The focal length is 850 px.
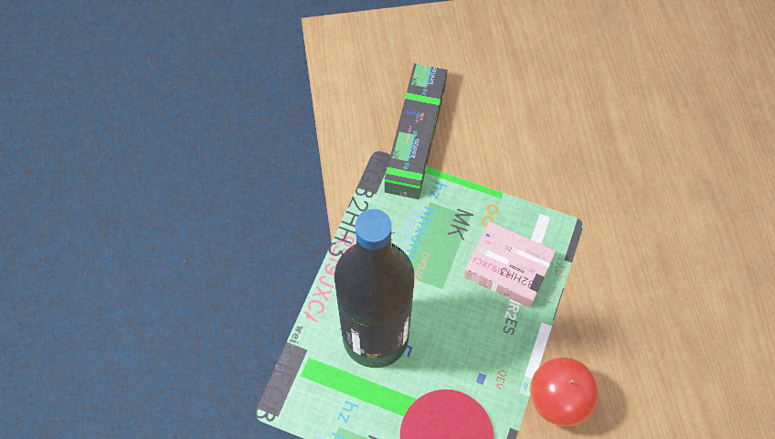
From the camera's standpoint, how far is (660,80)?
1119 millimetres

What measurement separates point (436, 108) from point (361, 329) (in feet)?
1.124

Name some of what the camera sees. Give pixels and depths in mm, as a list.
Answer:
- bottle [375, 293]: 765 mm

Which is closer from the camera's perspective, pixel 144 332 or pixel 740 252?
pixel 740 252

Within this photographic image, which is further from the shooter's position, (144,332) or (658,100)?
(144,332)

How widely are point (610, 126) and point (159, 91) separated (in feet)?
3.684

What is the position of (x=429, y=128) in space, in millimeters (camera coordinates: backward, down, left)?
(-1042, -112, -51)

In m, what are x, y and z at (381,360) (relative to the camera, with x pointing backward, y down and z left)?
(-0.928, 0.154, 0.007)

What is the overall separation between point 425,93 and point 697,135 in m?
0.353

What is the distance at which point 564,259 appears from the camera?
101.0cm

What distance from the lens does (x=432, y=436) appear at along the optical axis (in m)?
0.917

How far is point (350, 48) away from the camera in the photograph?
1.138 metres

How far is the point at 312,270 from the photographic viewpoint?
1.694 meters

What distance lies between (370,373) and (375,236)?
303mm

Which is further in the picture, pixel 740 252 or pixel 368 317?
pixel 740 252

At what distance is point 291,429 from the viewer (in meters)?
0.923

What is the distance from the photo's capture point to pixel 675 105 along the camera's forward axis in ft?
3.620

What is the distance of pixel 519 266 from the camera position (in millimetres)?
978
